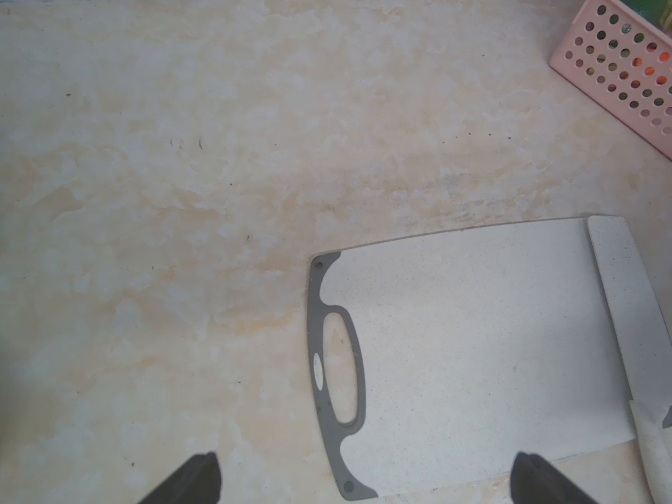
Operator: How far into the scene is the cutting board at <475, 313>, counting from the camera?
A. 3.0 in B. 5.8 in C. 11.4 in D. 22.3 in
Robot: C
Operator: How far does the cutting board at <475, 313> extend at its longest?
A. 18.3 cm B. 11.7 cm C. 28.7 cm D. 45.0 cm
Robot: C
